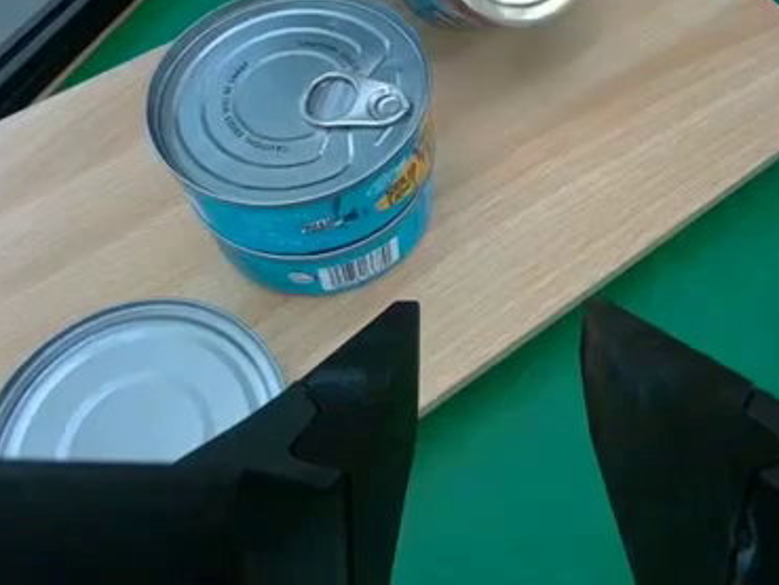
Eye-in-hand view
Input: Give the two-axis move, ignoring depth, that centers the gripper on the lone silver-lidded tin seen at <134, 379>. Use centimeters. Just the number. Positive means right and down.
Output: (-10, +5)
Input: What distance along the pointing axis separates the jaws from the lone silver-lidded tin seen at <134, 379>, in centimeters? Just the number.
Output: 7
